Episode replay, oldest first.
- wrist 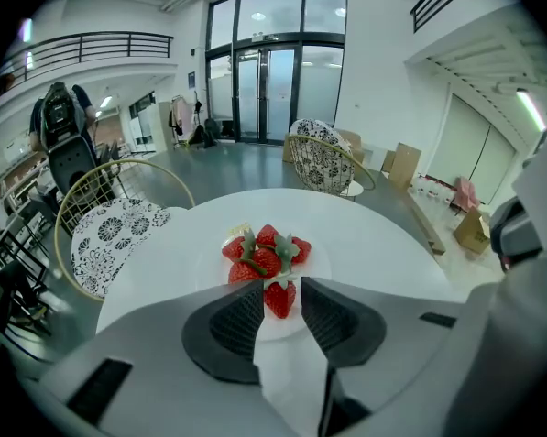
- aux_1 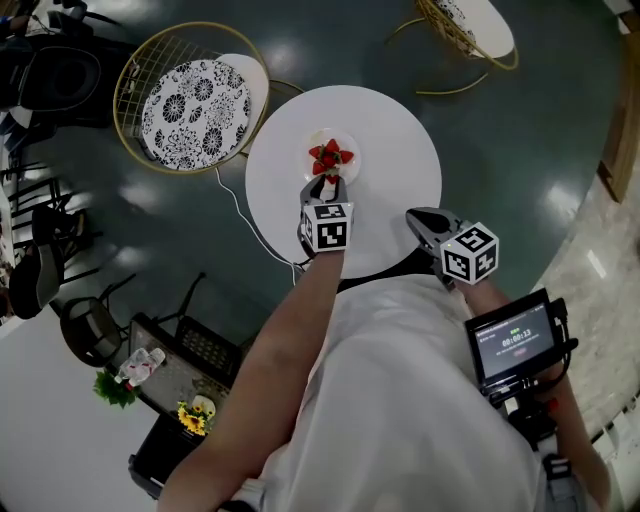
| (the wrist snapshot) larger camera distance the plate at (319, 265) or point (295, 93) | point (295, 93) |
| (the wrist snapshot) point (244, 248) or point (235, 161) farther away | point (235, 161) |
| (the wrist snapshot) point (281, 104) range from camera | 2.62m |
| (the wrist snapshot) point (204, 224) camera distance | 0.21m |
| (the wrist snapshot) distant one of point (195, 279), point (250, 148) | point (250, 148) |
